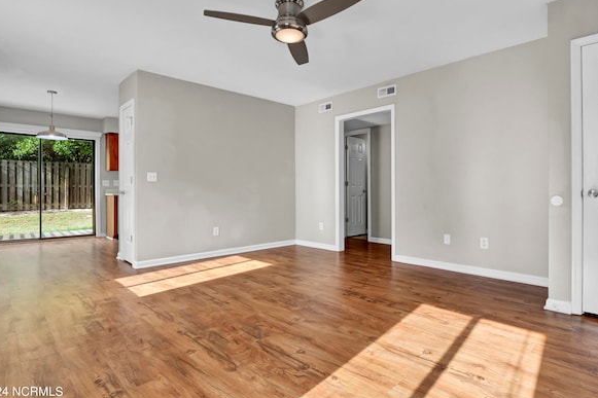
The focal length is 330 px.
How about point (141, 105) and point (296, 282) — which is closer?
point (296, 282)

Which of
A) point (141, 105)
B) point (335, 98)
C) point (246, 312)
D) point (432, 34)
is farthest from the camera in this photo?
point (335, 98)

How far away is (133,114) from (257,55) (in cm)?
193

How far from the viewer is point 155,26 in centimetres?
314

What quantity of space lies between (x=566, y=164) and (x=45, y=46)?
5290 mm

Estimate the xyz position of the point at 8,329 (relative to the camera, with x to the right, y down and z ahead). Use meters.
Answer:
(-2.14, 0.96, 2.45)

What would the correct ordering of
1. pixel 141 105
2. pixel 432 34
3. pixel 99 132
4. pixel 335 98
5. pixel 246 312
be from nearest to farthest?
pixel 246 312, pixel 432 34, pixel 141 105, pixel 335 98, pixel 99 132

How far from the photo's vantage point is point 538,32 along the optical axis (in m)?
3.29

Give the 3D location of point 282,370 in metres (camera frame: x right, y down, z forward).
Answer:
(-0.09, 0.97, 1.87)

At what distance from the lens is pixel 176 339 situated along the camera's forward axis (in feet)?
7.47

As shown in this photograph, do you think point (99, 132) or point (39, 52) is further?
point (99, 132)

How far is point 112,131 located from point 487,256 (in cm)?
754

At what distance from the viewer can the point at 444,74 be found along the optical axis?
414 cm

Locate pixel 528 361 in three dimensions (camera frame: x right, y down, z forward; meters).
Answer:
(1.35, 0.95, 1.94)

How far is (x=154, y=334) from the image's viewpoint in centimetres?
236

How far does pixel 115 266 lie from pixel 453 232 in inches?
176

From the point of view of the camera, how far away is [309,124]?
6.01 metres

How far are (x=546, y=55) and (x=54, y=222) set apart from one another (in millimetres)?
8958

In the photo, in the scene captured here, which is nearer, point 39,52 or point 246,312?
point 246,312

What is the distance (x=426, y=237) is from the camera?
436 centimetres

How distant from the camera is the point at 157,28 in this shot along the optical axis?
3186 millimetres

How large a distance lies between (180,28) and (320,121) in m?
3.05

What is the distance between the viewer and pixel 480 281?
3.65 meters
